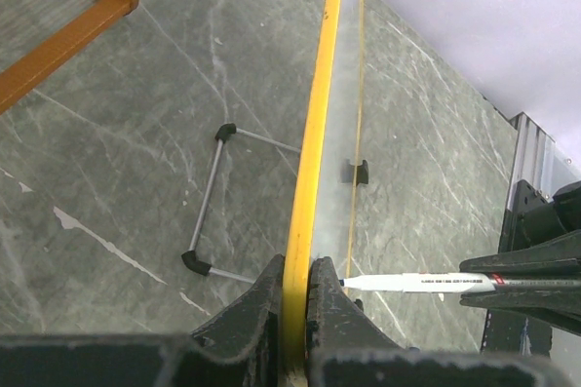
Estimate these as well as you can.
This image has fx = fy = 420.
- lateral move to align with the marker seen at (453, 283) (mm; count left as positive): -72
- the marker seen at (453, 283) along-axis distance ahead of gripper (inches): 1.0
